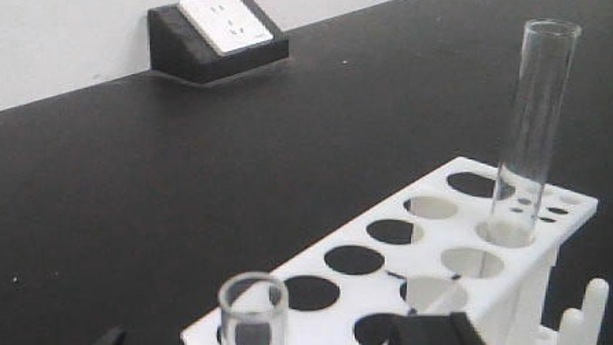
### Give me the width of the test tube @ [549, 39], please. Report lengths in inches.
0.6 inches

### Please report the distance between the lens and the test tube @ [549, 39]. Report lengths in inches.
9.0 inches

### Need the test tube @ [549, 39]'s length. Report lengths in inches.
3.5 inches

